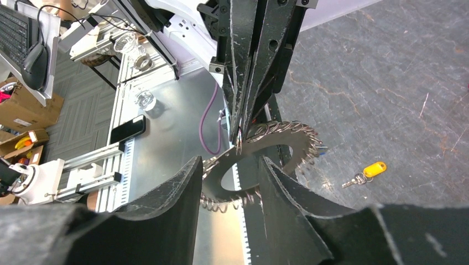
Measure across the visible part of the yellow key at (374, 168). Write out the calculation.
Actual size ≈ 4.8 cm
Edges: (364, 174), (385, 164)
Apparent size = √((385 − 364)² + (174 − 164)²) = 23 px
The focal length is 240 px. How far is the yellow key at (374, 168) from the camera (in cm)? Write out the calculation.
Depth = focal length × actual size / apparent size = 240 × 4.8 / 23 = 50.1 cm
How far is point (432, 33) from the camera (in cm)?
59.8
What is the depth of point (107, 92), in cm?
245.1
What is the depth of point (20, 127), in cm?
246.6
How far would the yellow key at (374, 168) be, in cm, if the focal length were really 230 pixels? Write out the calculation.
Depth = focal length × actual size / apparent size = 230 × 4.8 / 23 = 48.0 cm
